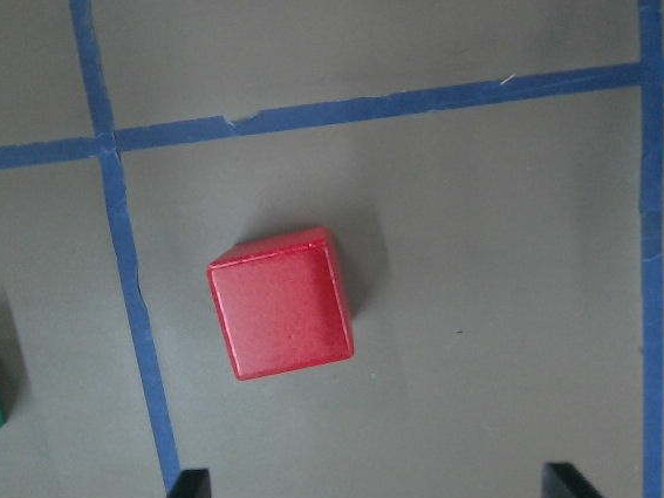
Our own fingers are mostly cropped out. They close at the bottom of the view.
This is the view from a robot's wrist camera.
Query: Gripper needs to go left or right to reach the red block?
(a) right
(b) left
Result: b
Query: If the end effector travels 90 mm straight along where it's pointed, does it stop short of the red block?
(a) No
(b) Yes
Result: a
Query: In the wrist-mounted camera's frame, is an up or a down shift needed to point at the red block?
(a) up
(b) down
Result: a
